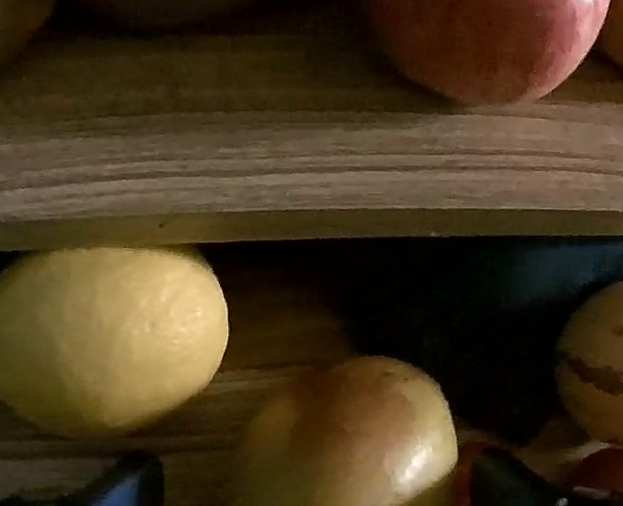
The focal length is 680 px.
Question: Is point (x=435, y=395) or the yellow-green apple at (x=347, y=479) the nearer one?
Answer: The yellow-green apple at (x=347, y=479).

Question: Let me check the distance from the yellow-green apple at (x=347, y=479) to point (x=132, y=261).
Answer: 6.6 centimeters.

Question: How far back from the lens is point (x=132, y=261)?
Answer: 14.6 centimeters.

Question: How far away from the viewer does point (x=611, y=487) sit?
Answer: 16.4 centimeters.

